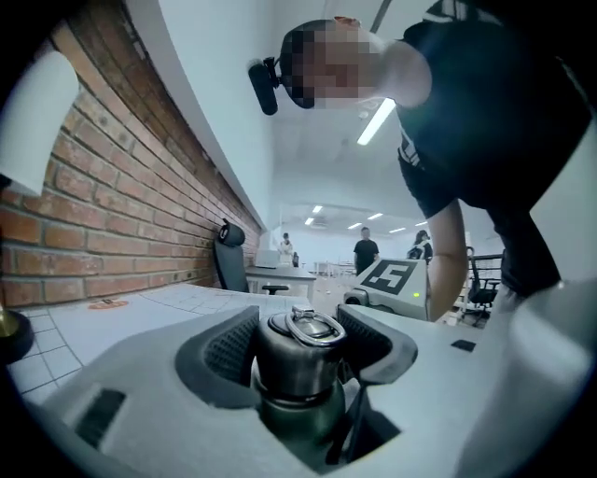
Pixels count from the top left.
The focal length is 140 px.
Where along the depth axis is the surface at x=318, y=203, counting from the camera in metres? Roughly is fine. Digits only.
3.1
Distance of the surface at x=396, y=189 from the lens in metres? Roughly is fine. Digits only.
3.1
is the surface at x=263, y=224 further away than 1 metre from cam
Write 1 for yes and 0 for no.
1
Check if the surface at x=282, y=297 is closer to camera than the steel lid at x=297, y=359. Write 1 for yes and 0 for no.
0
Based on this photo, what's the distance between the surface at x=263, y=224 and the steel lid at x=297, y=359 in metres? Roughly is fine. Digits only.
2.4
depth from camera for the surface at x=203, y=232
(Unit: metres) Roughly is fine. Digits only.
0.8
